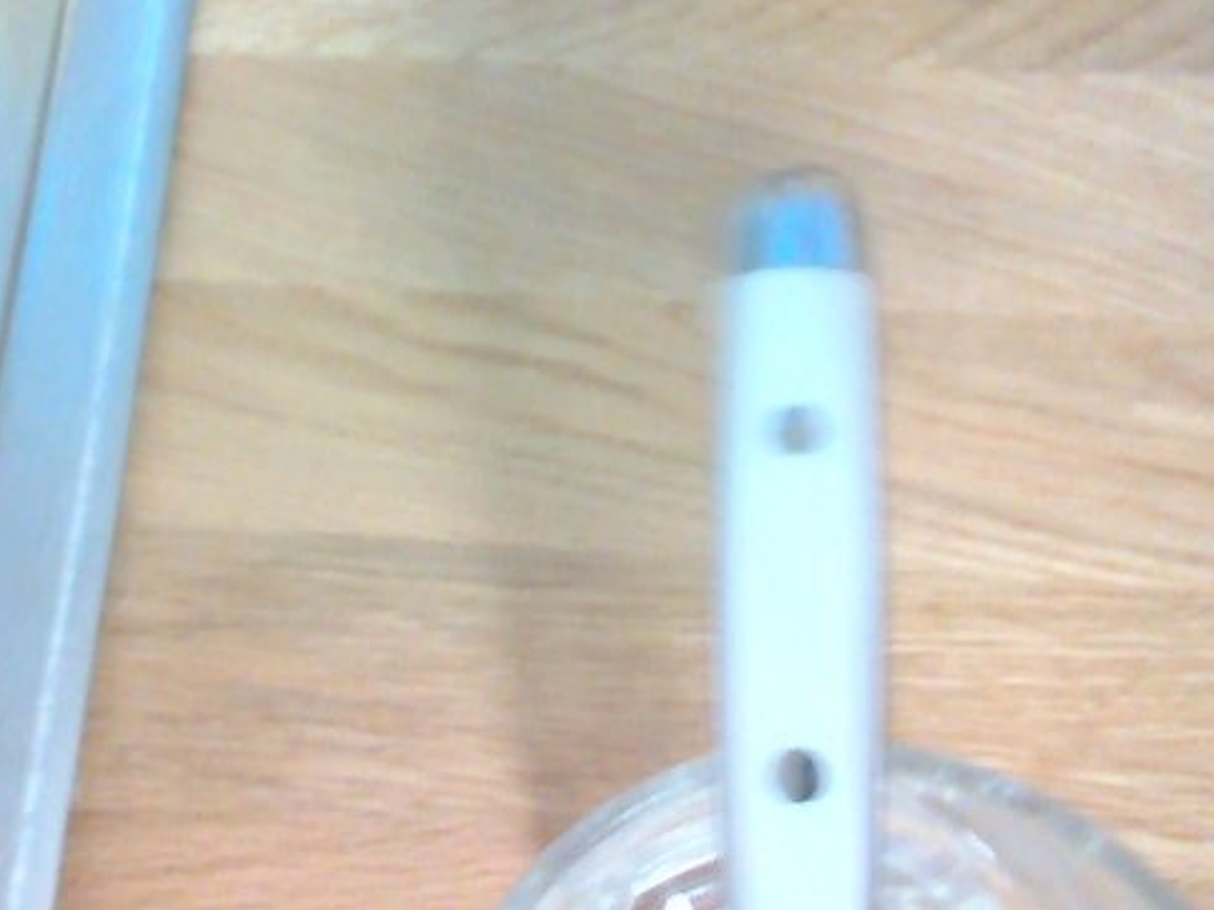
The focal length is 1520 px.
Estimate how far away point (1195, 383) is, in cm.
28.3
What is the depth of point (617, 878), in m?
0.149
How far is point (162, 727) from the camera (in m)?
0.283
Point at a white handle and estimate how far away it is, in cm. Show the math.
Pixel: (798, 416)
Opposite edges: (723, 551), (882, 548)
Apparent size = √((882 − 723)² + (551 − 548)²) = 159 px
True size ≈ 1.4 cm
Depth = focal length × true size ÷ apparent size = 1520 × 1.4 ÷ 159 = 13.4 cm
